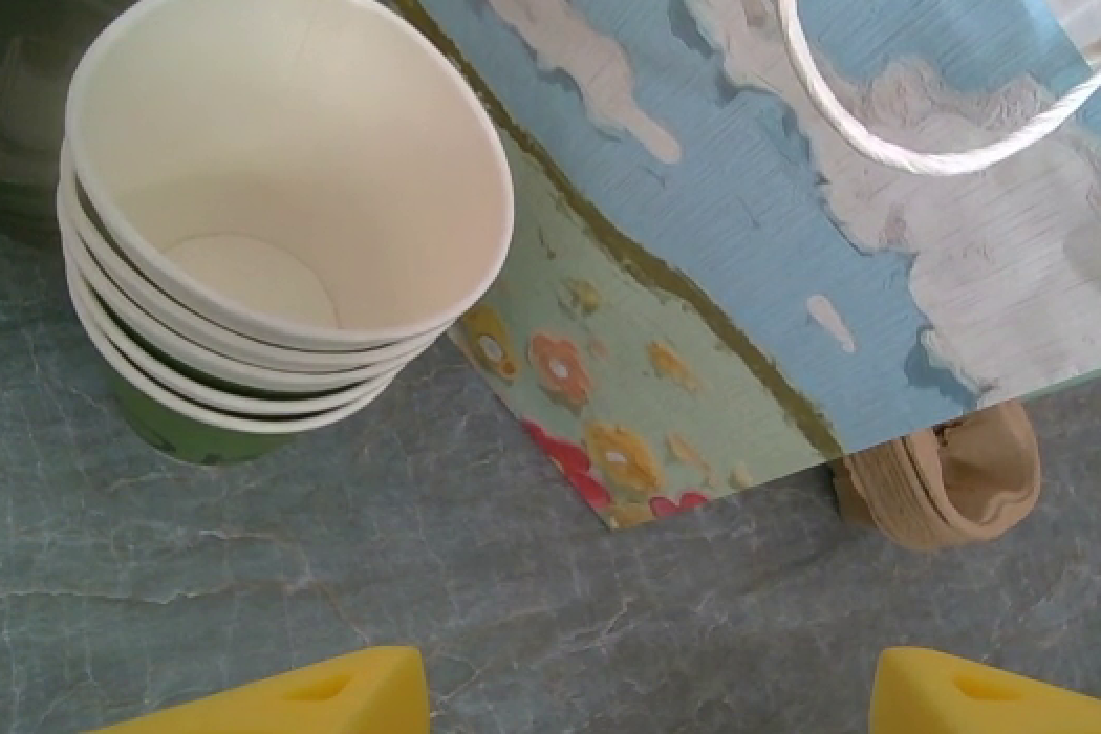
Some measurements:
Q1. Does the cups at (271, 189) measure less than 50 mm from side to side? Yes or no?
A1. no

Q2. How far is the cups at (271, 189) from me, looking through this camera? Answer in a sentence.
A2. The depth of the cups at (271, 189) is 242 mm.

